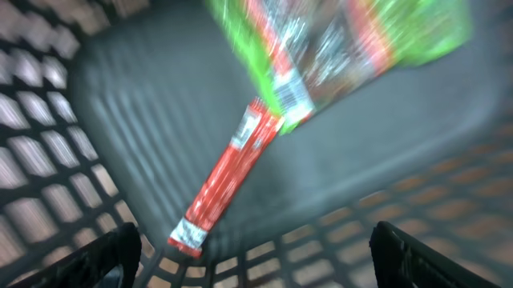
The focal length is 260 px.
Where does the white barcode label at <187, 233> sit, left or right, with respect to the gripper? Left, as far as I can tell.
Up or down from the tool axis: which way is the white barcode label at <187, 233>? You'd move down.
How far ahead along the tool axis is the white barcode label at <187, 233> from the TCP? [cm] It's 10.6 centimeters.
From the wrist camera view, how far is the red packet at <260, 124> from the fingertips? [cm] roughly 14.5 centimeters
